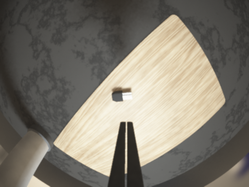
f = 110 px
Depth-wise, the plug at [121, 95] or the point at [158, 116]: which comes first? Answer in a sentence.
I'd say the plug at [121, 95].

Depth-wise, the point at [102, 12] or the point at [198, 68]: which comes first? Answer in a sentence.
I'd say the point at [102, 12].

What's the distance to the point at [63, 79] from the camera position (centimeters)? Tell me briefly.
Depth: 18.1 centimetres.

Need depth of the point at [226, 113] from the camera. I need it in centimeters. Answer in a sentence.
It's 20.3 centimetres away.

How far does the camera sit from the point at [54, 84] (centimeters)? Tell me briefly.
About 18.5 centimetres.

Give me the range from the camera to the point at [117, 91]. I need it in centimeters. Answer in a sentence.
The camera is 17.7 centimetres from the point at [117, 91].

